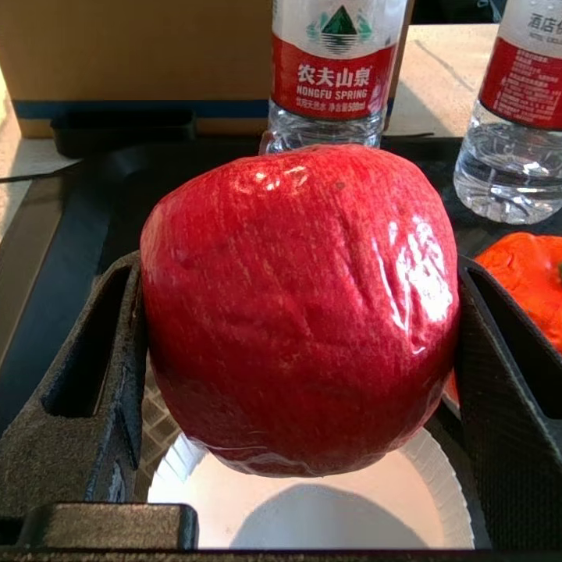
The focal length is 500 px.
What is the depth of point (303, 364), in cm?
8.3
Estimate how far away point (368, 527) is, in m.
0.164
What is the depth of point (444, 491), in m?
0.171
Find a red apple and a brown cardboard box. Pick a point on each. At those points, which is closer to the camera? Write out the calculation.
Red apple: at (300, 279), depth ~ 8.4 cm
Brown cardboard box: at (92, 53), depth ~ 34.0 cm
Compare the depths: 8.4 < 34.0
Closer to the camera: red apple
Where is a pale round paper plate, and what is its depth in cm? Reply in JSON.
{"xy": [390, 506], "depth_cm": 16.8}
